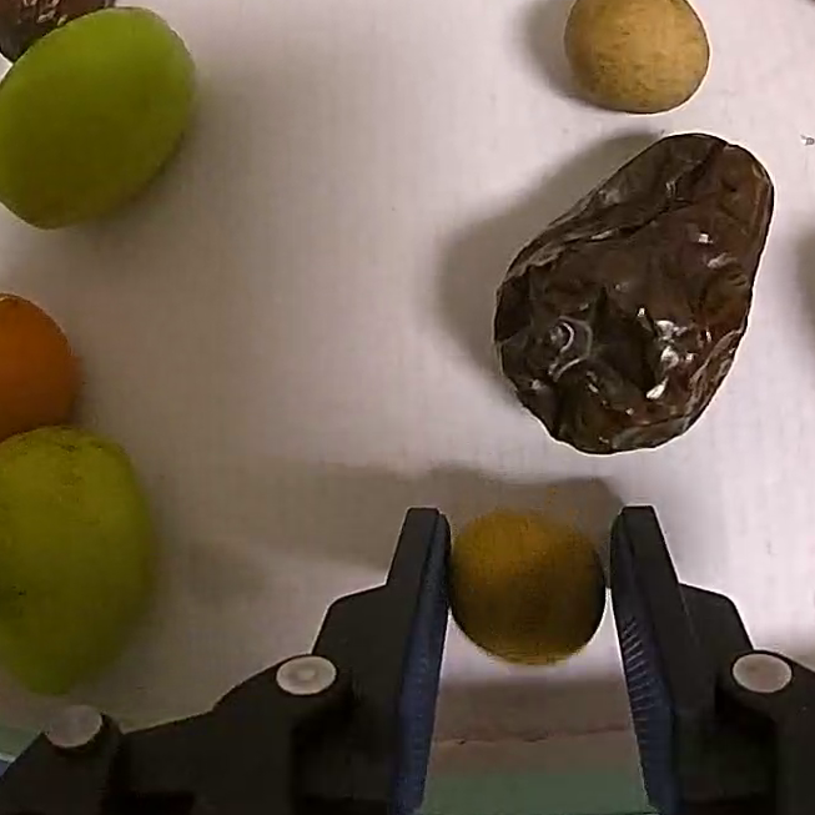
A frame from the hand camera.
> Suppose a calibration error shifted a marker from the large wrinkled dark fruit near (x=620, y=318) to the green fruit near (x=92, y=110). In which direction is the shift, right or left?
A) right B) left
B
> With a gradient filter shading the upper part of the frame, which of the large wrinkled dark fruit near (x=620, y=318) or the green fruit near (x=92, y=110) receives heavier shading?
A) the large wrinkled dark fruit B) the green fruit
B
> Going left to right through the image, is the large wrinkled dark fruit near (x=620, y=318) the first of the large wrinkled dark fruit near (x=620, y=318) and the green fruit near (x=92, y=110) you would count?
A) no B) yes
A
